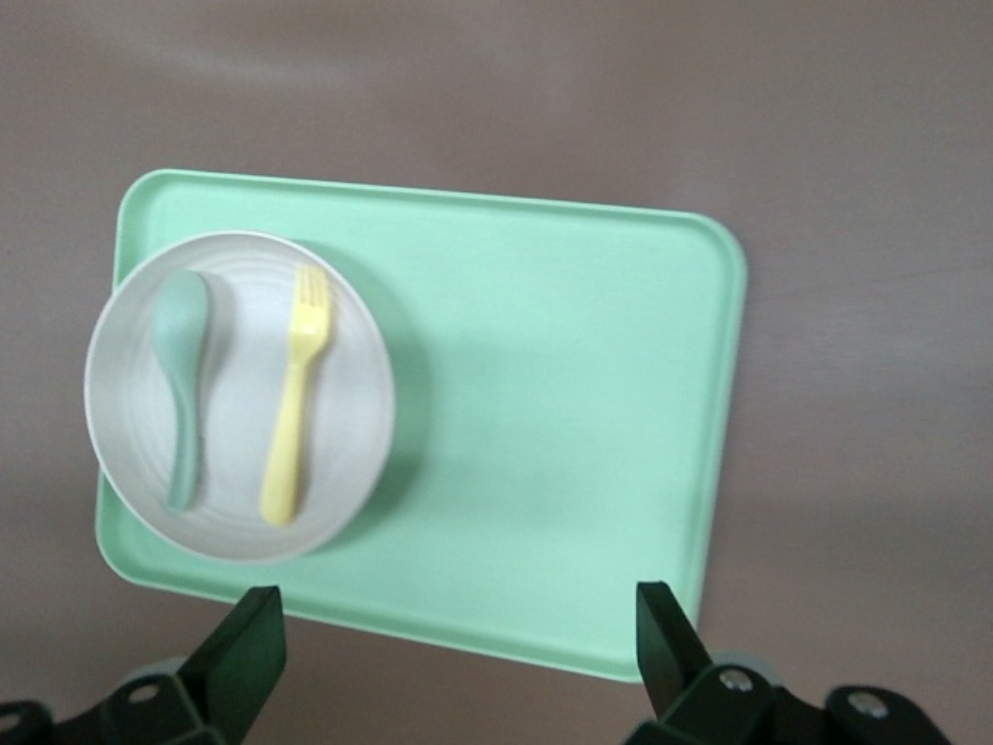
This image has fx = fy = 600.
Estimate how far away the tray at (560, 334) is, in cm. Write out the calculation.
True size ≈ 26.8 cm
Opposite edges: (391, 634), (438, 193)
Apparent size = √((438 − 391)² + (634 − 193)²) = 443 px
Distance from the camera = focal length × true size / apparent size = 600 × 26.8 / 443 = 36.3 cm
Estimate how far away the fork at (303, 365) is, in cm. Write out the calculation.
True size ≈ 15.7 cm
Opposite edges: (278, 526), (319, 268)
Apparent size = √((319 − 278)² + (526 − 268)²) = 261 px
Distance from the camera = focal length × true size / apparent size = 600 × 15.7 / 261 = 36.1 cm
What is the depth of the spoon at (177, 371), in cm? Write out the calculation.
True size ≈ 14.7 cm
Opposite edges: (170, 508), (183, 271)
Apparent size = √((183 − 170)² + (508 − 271)²) = 237 px
Distance from the camera = focal length × true size / apparent size = 600 × 14.7 / 237 = 37.2 cm
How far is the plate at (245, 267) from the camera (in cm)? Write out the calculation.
True size ≈ 19.6 cm
Opposite edges: (239, 232), (239, 561)
Apparent size = 561 − 232 = 329 px
Distance from the camera = focal length × true size / apparent size = 600 × 19.6 / 329 = 35.7 cm
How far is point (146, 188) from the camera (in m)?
0.374
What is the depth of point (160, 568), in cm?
39.3
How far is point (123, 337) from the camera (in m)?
0.368
